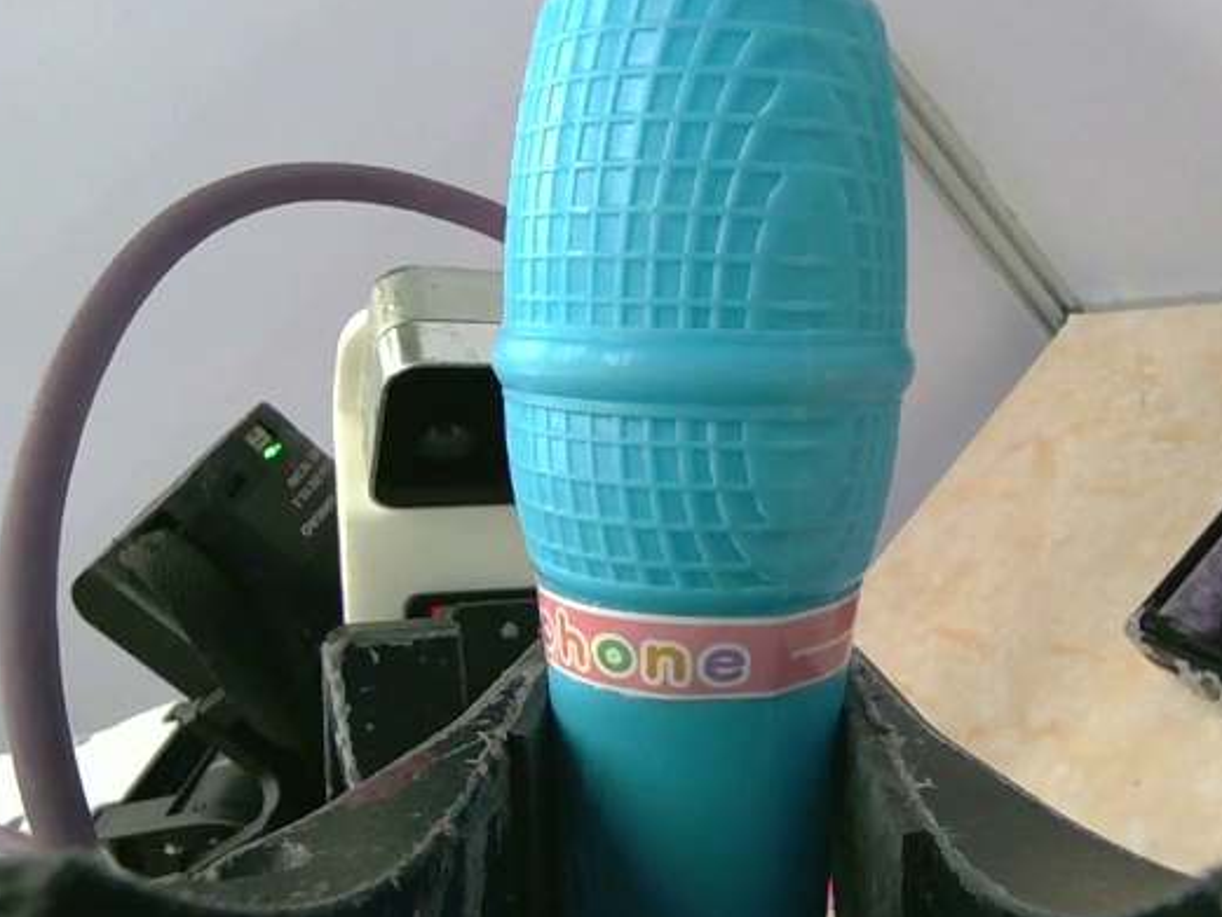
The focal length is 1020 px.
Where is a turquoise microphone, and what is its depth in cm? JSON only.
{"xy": [700, 345], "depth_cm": 9.2}
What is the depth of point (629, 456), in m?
0.096
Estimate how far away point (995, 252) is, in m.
0.917
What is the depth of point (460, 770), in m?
0.095
